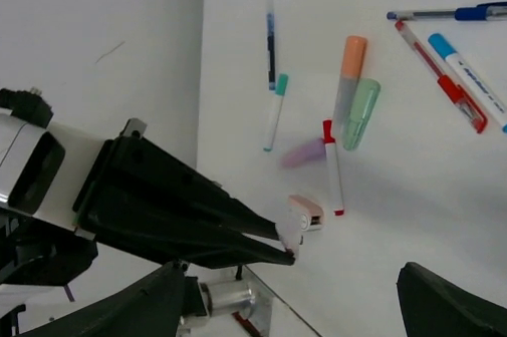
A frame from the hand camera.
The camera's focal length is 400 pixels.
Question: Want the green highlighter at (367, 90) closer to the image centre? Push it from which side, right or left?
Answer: right

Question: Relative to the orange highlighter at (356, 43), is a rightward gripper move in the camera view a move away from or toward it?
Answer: toward

